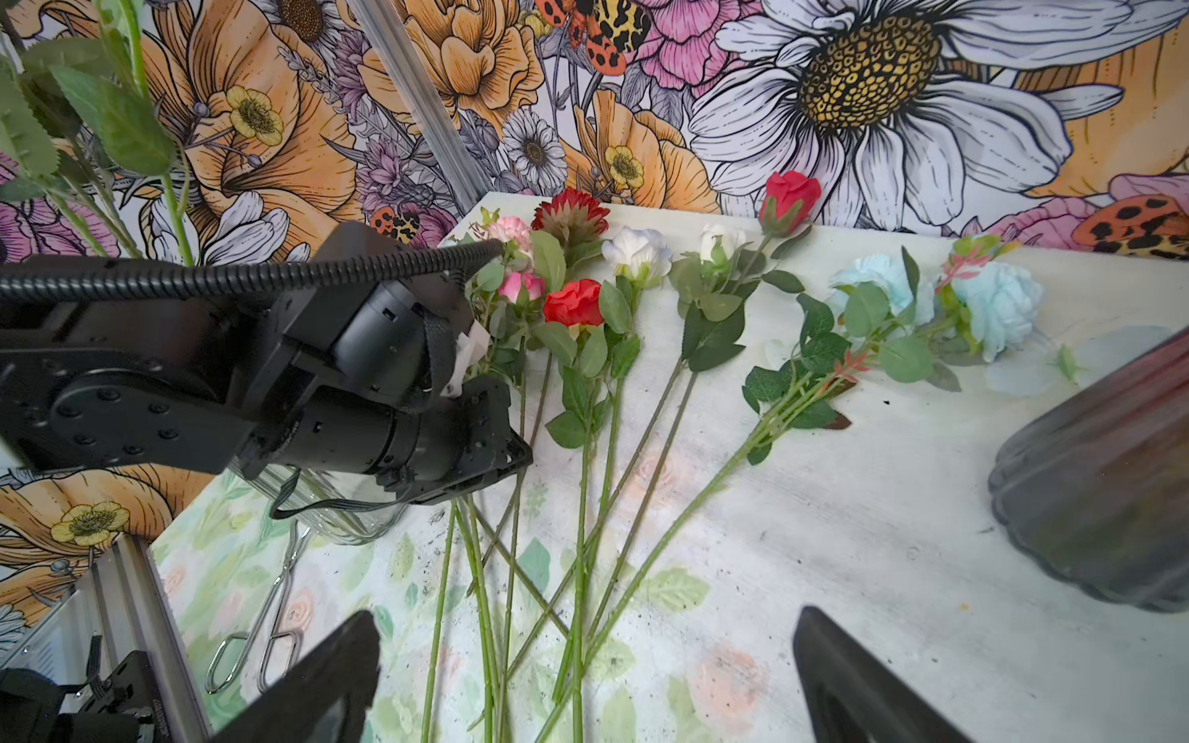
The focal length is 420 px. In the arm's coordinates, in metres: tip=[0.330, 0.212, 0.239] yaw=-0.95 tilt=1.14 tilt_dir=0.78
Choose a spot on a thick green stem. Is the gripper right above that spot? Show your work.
Thick green stem: at (427, 710)
Spot straight below the gripper: (702, 693)
Gap right in the picture ≈ -0.205 m
Gap up in the picture ≈ -0.010 m
Picture right, in the arm's axes = (cos(yaw), sin(yaw)) = (cos(-0.95), sin(-0.95)) = (0.582, -0.813)
Picture up, in the arm's axes = (-sin(yaw), cos(yaw)) = (0.813, 0.582)
Move = gap right * picture right + gap up * picture up = -0.205 * (0.582, -0.813) + (-0.010) * (0.813, 0.582) = (-0.127, 0.161) m
Target = tip + move = (0.330, 0.212) + (-0.127, 0.161) = (0.203, 0.373) m
Distance to move = sqrt((-0.127)^2 + 0.161^2) = 0.205 m
Lined up (within 0.02 m)? 0.205 >= 0.02, so no
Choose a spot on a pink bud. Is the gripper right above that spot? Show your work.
Pink bud: at (518, 280)
Spot straight below the gripper: (702, 693)
Gap right in the picture ≈ -0.148 m
Gap up in the picture ≈ 0.375 m
Picture right, in the arm's axes = (cos(yaw), sin(yaw)) = (cos(-0.95), sin(-0.95)) = (0.582, -0.813)
Picture up, in the arm's axes = (-sin(yaw), cos(yaw)) = (0.813, 0.582)
Move = gap right * picture right + gap up * picture up = -0.148 * (0.582, -0.813) + 0.375 * (0.813, 0.582) = (0.219, 0.339) m
Target = tip + move = (0.330, 0.212) + (0.219, 0.339) = (0.549, 0.551) m
Distance to move = sqrt(0.219^2 + 0.339^2) = 0.404 m
Lined up (within 0.02 m)? 0.404 >= 0.02, so no
